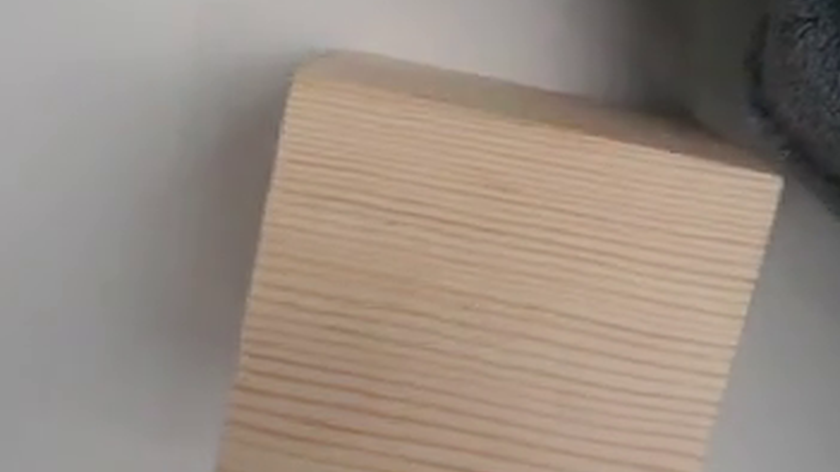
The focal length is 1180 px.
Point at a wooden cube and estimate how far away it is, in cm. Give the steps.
Position in the image: (496, 327)
Opposite edges: (253, 272), (723, 387)
Apparent size = √((723 − 253)² + (387 − 272)²) = 484 px
True size ≈ 7.7 cm
Depth = focal length × true size / apparent size = 1180 × 7.7 / 484 = 18.8 cm
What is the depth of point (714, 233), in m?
0.184
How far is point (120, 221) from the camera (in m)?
0.277
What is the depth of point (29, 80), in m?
0.273
